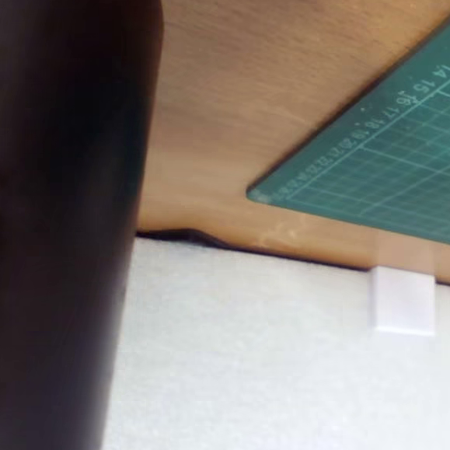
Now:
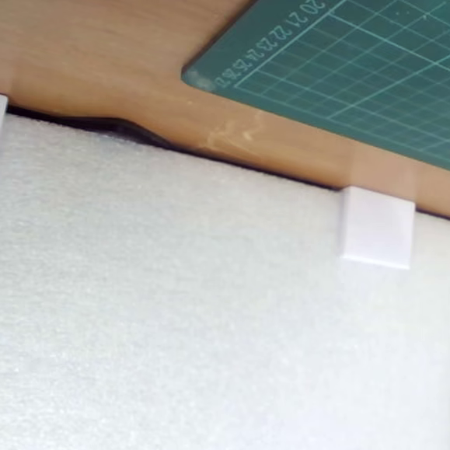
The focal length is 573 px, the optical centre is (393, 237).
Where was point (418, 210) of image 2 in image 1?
[438, 282]
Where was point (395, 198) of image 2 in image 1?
[417, 273]
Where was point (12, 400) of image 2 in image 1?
out of view
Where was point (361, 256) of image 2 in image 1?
[391, 327]
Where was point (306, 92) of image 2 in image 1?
[342, 198]
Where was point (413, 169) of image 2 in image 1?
[430, 248]
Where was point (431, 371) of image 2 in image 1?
out of view
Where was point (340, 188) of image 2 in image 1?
[369, 268]
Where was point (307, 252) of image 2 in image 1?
[346, 327]
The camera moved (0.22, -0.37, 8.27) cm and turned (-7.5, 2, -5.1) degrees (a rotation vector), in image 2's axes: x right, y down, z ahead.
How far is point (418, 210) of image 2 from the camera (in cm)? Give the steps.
In image 1: (438, 282)
Lens distortion: small
With the camera's turn undone = (438, 282) rotated by (7.5, -2, 5.1) degrees = (417, 210)
Disparity in x = 417 - 418 = -1 px, too small to triangulate
Depth by eye: about 59.6 cm
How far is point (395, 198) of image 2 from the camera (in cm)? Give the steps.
In image 1: (417, 273)
Lens distortion: small
With the camera's turn undone = (417, 273) rotated by (7.5, -2, 5.1) degrees = (397, 199)
Disparity in x = 397 - 395 = 2 px, too small to triangulate
Depth by eye: about 56.4 cm
